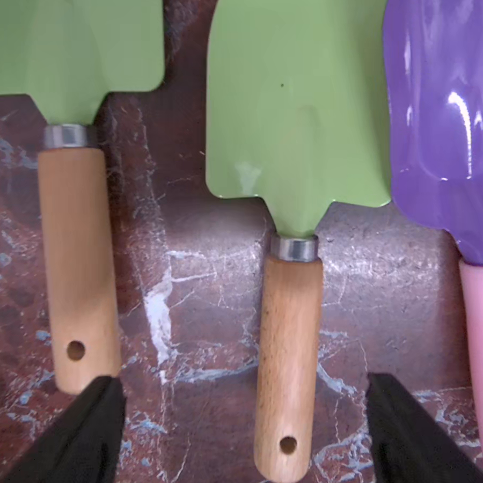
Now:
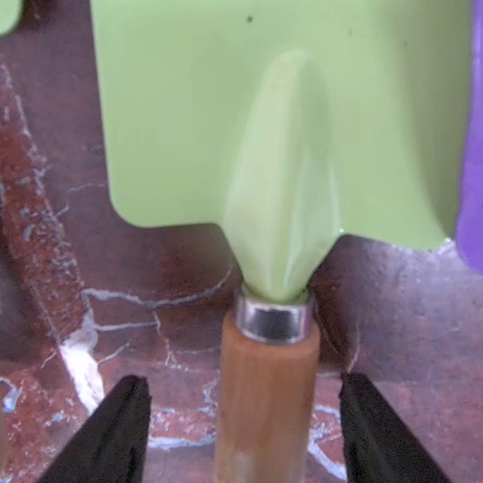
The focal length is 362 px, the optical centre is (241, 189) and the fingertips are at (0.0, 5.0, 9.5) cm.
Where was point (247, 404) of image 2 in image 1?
[285, 299]
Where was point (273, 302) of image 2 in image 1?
[297, 238]
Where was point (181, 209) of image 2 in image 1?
[243, 187]
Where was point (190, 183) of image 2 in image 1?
[250, 172]
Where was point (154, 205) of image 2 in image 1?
[230, 185]
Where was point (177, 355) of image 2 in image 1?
[226, 298]
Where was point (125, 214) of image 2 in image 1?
[213, 191]
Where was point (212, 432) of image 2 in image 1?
[247, 360]
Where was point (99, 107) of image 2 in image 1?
[203, 127]
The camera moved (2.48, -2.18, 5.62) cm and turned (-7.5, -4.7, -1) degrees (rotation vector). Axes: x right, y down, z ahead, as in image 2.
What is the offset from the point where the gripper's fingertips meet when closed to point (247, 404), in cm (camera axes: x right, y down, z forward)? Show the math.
Match in image 1: (285, 299)
Lens distortion: small
Corrected for the turn = (285, 299) rotated by (7.5, 4.7, 1) degrees = (312, 251)
Parallax in y = 251 - 404 = -153 px
Pixels from centre = 251 - 189 = 62 px
Depth = (focal length · move down - pixels from centre · move ahead) / parallax = (362 · (-2.18) - 62 · 5.62) / (-153) = (-789.16 - 348.44) / (-153) = -1137.6 / (-153) = 7.4 cm
Right of the camera ≈ 0.1 cm
Down from the camera ≈ 4.2 cm
Offset = (right, down, depth) - fingertips = (0.1, 4.2, 7.4) - (0.0, 5.0, 9.5) = (0.1, -0.8, -2.1) cm
If I closed now, would that point be between the fingertips? maybe
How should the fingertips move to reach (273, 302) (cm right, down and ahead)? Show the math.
Match in image 1: (297, 238)
Lens distortion: small
Corrected for the turn = (297, 238) rotated by (7.5, 4.7, 1) degrees = (327, 192)
Parallax in y = 192 - 302 = -110 px
Pixels from centre = 192 - 189 = 3 px
Depth = (focal length · move down - pixels from centre · move ahead) / parallax = (362 · (-2.18) - 3 · 5.62) / (-110) = (-789.16 - 16.86) / (-110) = -806.02 / (-110) = 7.3 cm
Right of the camera = (x - centre x) · depth / focal length = (273 - 241) · 7.3 / 362 = 0.6 cm
Down from the camera = (y - centre y) · depth / focal length = (302 - 189) · 7.3 / 362 = 2.3 cm
Offset = (right, down, depth) - fingertips = (0.6, 2.3, 7.3) - (0.0, 5.0, 9.5) = (0.6, -2.7, -2.2) cm
If I closed now, would that point be between the fingertips? no
